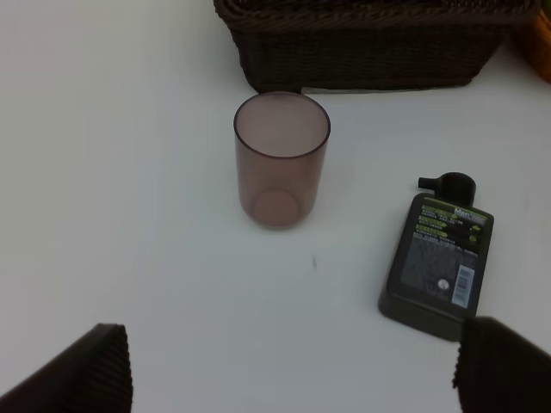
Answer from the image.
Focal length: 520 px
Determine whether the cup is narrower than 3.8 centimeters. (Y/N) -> N
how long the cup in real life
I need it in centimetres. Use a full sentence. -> From one end to the other, the cup is roughly 10.7 centimeters.
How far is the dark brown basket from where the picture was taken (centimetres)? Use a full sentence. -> The camera is separated from the dark brown basket by 47.5 centimeters.
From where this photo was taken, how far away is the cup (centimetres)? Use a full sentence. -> From the lens, the cup is about 41.3 centimeters away.
